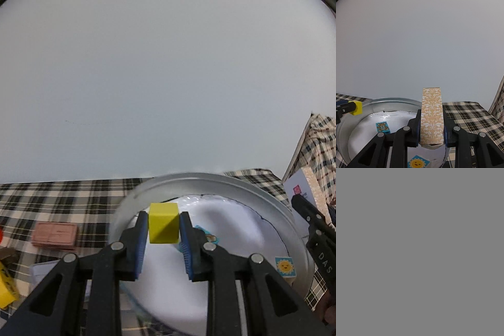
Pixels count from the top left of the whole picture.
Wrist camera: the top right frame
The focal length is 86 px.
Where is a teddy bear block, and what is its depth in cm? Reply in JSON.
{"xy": [382, 127], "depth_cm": 17.1}
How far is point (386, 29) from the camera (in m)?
0.271
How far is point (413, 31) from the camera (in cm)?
29.4
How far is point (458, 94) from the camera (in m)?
0.420
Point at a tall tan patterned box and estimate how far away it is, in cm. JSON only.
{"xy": [432, 116], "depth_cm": 9.6}
